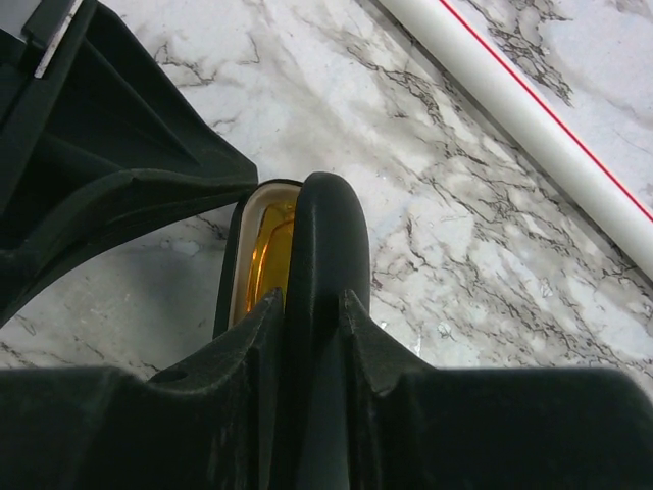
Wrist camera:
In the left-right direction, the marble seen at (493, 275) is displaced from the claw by 100 mm to the right.
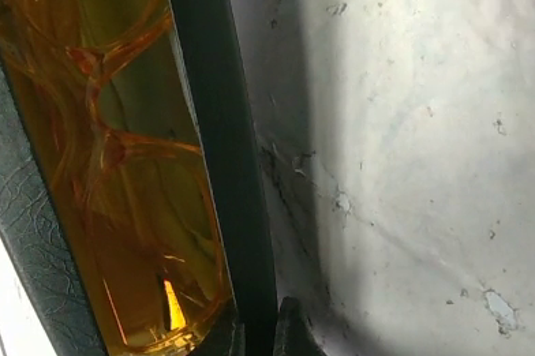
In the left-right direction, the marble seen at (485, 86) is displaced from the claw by 41 mm to the right.
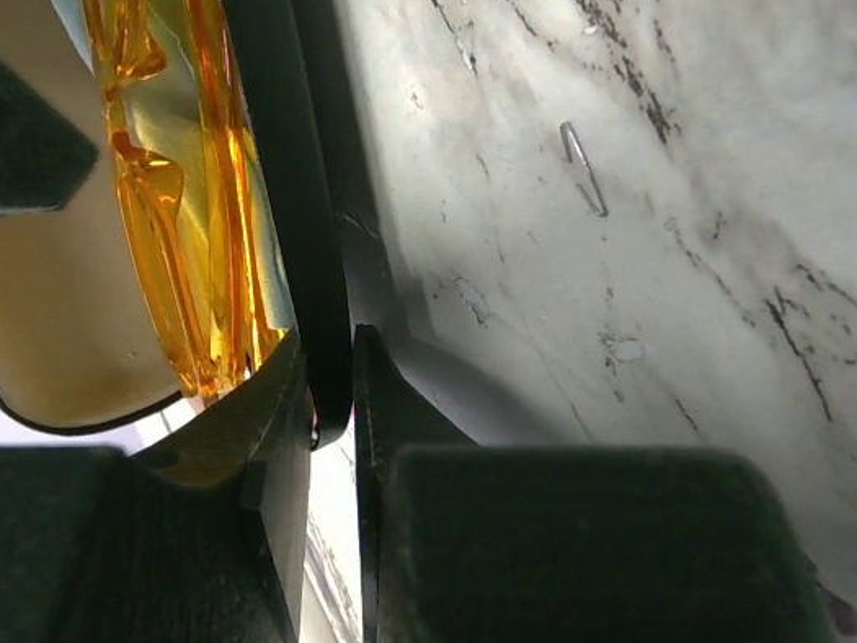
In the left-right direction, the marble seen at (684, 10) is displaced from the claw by 38 mm to the right.
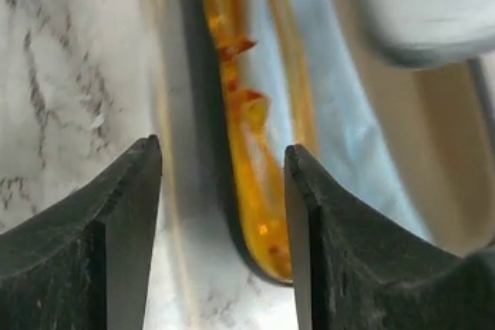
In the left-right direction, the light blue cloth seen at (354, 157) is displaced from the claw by 49 mm to the right.
